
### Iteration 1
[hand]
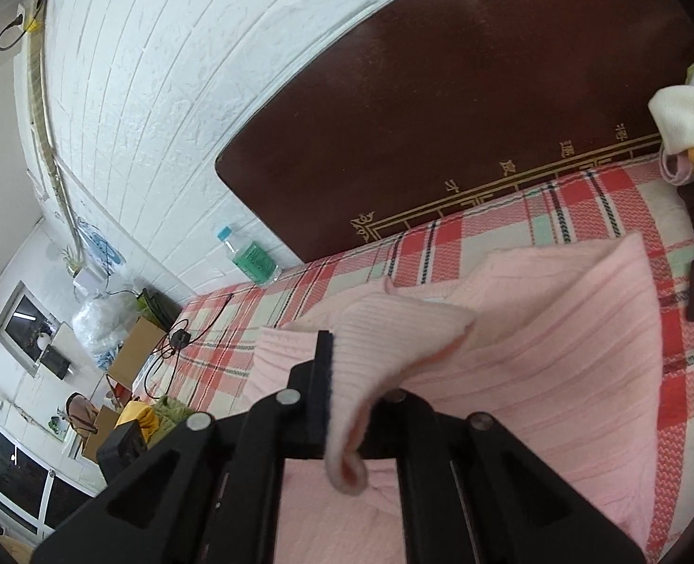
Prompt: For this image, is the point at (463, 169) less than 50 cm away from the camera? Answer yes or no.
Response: Yes

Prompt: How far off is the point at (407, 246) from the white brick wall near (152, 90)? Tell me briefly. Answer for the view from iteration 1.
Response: Best guess: 48.9 cm.

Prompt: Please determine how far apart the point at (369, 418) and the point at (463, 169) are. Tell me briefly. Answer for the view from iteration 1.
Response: Looks like 29.3 cm.


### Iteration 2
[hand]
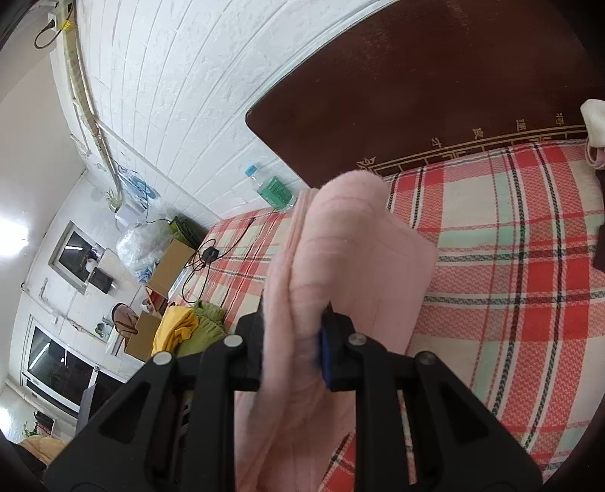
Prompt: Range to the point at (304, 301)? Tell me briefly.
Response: It's roughly 9.6 cm from the lens.

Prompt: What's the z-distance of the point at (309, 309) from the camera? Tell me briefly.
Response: That's 9.4 cm.

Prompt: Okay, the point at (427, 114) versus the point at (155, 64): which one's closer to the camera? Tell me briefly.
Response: Looks like the point at (427, 114).

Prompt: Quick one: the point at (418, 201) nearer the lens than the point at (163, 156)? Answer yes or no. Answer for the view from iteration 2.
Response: Yes

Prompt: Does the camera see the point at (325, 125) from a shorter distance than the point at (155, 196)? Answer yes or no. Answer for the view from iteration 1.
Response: Yes

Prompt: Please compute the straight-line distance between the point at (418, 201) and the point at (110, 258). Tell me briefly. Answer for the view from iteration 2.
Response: Straight line: 250.0 cm.

